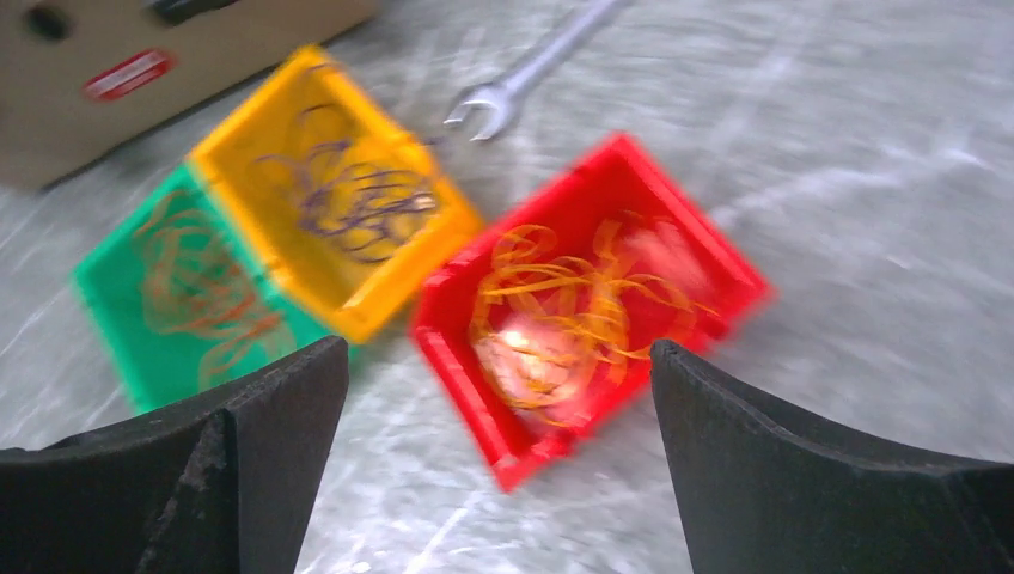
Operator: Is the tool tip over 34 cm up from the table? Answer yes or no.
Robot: no
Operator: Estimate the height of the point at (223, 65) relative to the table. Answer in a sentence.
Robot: Its height is 3.4 cm.
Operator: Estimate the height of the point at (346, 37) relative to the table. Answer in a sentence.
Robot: It's 0.0 cm up.
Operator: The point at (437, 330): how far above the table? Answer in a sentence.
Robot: Its height is 4.3 cm.
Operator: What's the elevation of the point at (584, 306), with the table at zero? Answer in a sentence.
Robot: Its height is 1.8 cm.
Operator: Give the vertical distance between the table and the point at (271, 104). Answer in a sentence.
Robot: It's 7.5 cm up.
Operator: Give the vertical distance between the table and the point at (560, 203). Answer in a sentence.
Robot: Its height is 7.0 cm.
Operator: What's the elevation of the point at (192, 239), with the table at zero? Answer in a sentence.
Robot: Its height is 4.5 cm.
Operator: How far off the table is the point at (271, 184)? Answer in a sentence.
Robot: It's 2.9 cm up.
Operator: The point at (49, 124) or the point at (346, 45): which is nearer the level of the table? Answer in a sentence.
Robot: It's the point at (346, 45).
